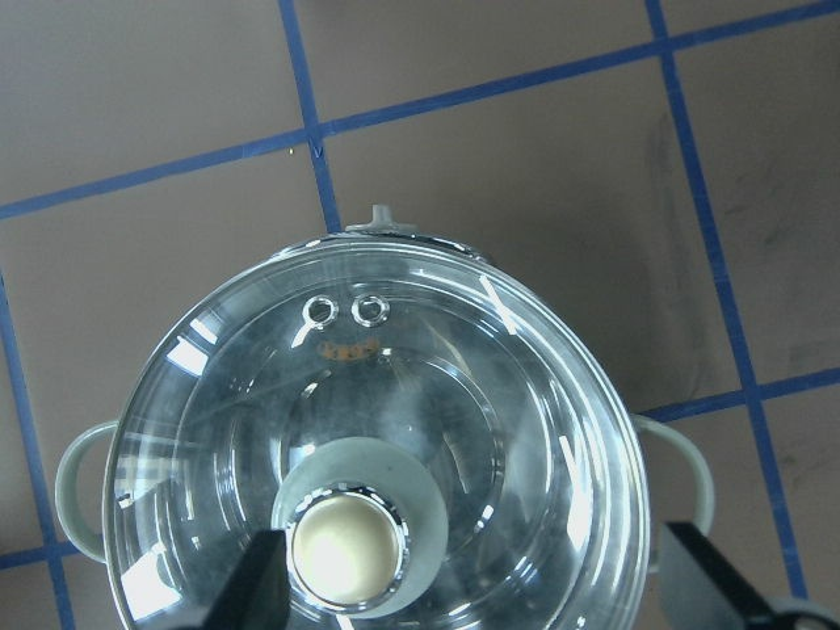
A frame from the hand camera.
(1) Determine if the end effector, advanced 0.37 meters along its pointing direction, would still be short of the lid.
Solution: no
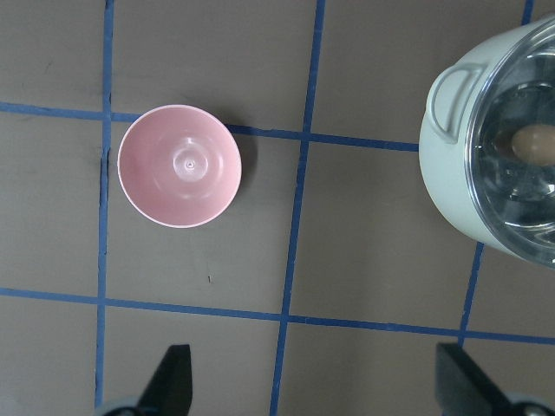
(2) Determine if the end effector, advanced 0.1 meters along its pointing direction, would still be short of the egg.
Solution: yes
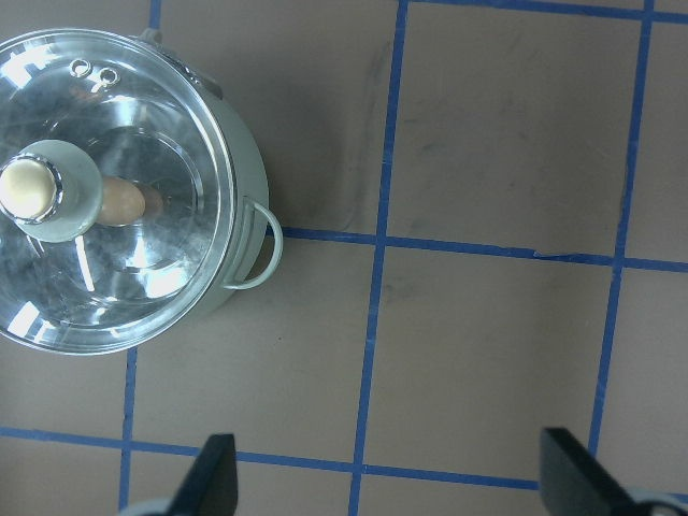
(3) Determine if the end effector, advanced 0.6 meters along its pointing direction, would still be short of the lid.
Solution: no
